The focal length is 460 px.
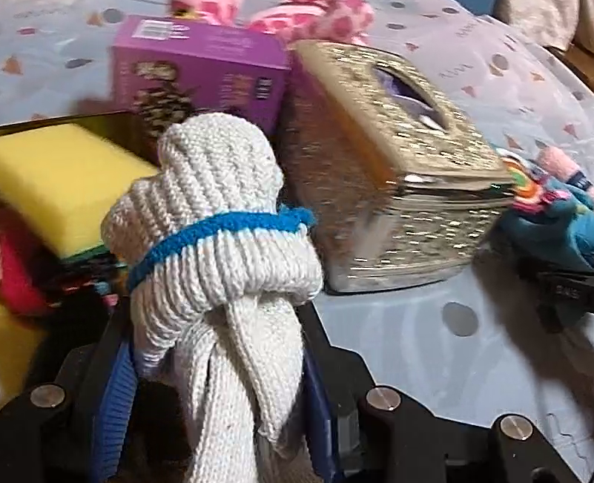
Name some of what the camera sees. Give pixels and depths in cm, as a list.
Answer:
- knotted white knit glove [224, 237]: 9.6 cm
- purple box [194, 73]: 27.6 cm
- yellow sponge [61, 185]: 19.3 cm
- embossed silver tissue box [387, 177]: 23.8 cm

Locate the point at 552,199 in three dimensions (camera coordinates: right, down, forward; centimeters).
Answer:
(21.9, -2.8, 34.4)

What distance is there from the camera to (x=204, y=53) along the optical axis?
272mm

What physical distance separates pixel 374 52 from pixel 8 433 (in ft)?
1.132

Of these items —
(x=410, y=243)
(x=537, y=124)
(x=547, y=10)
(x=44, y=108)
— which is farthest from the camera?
(x=547, y=10)

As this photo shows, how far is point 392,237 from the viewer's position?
0.260 m

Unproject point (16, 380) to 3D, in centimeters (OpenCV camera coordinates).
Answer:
(-14.0, 7.7, 19.6)

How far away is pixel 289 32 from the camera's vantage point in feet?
1.192

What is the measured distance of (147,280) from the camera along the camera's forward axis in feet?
0.319

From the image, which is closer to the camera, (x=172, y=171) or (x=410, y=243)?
(x=172, y=171)

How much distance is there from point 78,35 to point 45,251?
1.200 feet

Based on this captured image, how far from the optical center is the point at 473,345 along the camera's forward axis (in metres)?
0.298

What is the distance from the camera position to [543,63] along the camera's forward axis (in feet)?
2.820

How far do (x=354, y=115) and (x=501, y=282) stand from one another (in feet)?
0.654

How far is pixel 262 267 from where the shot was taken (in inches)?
3.75

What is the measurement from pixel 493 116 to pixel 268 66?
0.413m

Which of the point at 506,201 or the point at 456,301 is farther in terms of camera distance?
the point at 456,301

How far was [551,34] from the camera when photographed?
3.289 feet
